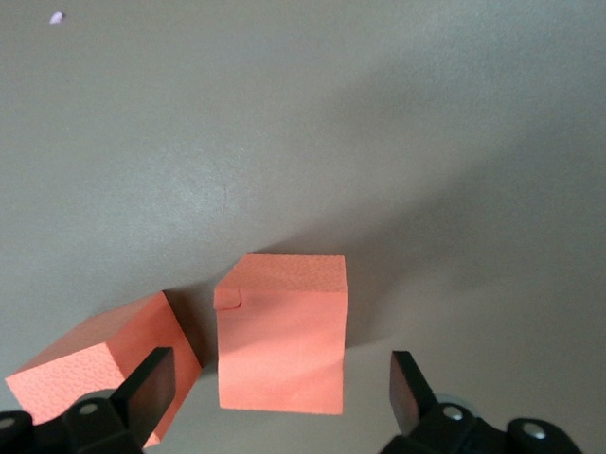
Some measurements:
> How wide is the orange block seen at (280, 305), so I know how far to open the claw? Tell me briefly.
To grasp the orange block seen at (280, 305), the gripper must open about 5.7 cm.
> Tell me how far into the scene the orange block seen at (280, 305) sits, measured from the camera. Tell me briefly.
The z-distance from the camera to the orange block seen at (280, 305) is 16.2 cm.
